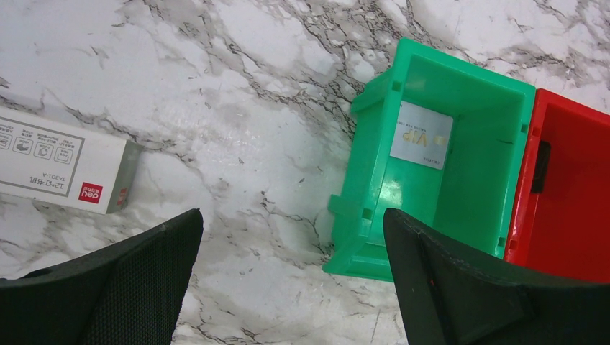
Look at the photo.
In terms of distance from the camera, does the white box at pixel 61,170 exceed the spot at 82,218? Yes or no?
no

If you measured straight from the white card at pixel 422,135 to the white box at pixel 61,170 with a ruler, what would you get? No need to be exact.
294 millimeters

what's the real distance the spot at 89,200 to the spot at 449,202
No need to be exact.
294 millimeters

closer to camera: the spot at 89,200 or the white card at pixel 422,135?
the spot at 89,200

In terms of distance from the camera, does the spot at 261,23 exceed the spot at 555,38? Yes or no?
no

From this vantage point, how far off is the spot at 16,43? No need to be exact.
230 millimeters

Compute the depth of the spot at 183,295 in camera coordinates. No need to be exact.
124 millimeters

